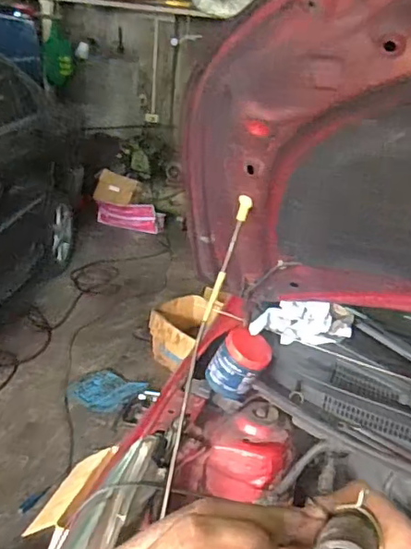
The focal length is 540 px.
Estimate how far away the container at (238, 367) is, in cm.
103.8
